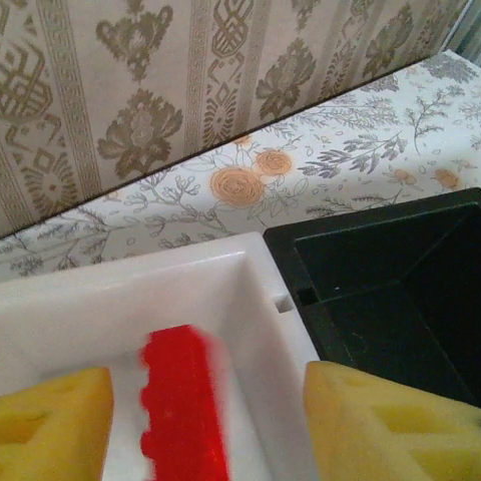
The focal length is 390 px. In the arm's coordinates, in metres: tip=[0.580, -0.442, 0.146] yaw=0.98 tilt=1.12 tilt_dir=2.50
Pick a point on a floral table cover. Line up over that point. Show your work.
Floral table cover: pixel (430, 129)
Spot straight below the gripper: (184, 463)
Error right in the image ≈ 0.216 m
Error up in the image ≈ 0.264 m
Image right, in the arm's axes = (cos(yaw), sin(yaw)) = (cos(0.98), sin(0.98)) = (0.557, 0.830)
Image up, in the arm's axes = (-sin(yaw), cos(yaw)) = (-0.830, 0.557)
Move = error right · image right + error up · image up = 0.216 · (0.557, 0.830) + 0.264 · (-0.830, 0.557) = (-0.099, 0.326) m
Goal = tip + move = (0.580, -0.442) + (-0.099, 0.326) = (0.481, -0.116) m
Length of the move = √((-0.099)² + 0.326²) = 0.341 m
Lined up before the move (within 0.02 m)? 0.341 ≥ 0.02, so no
